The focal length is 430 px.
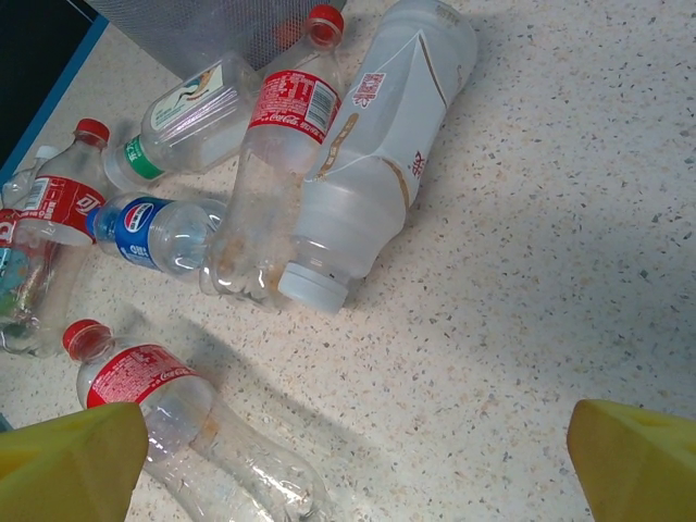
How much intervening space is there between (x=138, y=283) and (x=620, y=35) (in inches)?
16.08

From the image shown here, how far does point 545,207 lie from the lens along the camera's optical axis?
0.247 m

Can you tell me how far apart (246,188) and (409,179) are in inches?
4.35

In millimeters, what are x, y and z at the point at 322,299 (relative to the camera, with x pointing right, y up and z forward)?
(-15, -19, 239)

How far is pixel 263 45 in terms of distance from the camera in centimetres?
36.2

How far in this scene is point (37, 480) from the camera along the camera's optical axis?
6.2 centimetres

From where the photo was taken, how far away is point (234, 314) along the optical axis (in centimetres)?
31.7

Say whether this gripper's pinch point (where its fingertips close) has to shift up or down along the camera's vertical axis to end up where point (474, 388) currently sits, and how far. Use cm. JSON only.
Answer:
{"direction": "down", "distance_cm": 3.2}

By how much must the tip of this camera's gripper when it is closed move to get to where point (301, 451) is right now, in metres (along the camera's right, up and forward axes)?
(-0.030, -0.078, 0.164)

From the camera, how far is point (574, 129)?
25.5 cm

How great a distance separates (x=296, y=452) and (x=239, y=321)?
104mm

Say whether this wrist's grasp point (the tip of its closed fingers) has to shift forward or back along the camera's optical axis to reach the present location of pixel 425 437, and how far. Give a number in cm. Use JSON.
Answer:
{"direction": "forward", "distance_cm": 13.7}

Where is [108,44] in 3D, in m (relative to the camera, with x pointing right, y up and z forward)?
(-0.337, 0.309, 0.587)

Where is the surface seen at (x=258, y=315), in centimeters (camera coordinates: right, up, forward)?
(-6.6, -3.6, 30.7)

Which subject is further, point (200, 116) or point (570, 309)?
point (200, 116)

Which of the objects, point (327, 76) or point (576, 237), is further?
point (327, 76)

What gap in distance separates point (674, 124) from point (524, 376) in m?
0.162

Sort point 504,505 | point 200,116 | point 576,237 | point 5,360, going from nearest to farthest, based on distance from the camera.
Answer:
point 504,505, point 576,237, point 200,116, point 5,360

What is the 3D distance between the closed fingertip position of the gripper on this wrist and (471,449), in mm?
152

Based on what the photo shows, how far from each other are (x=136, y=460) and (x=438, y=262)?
20.5 centimetres

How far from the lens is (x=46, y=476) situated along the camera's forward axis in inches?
2.51

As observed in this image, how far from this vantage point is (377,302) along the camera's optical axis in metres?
0.271

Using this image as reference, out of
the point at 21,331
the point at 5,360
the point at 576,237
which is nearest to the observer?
the point at 576,237

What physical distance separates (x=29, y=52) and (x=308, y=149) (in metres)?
0.582

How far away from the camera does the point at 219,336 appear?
1.037 ft

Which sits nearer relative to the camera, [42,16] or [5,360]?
[5,360]

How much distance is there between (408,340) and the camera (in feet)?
0.832
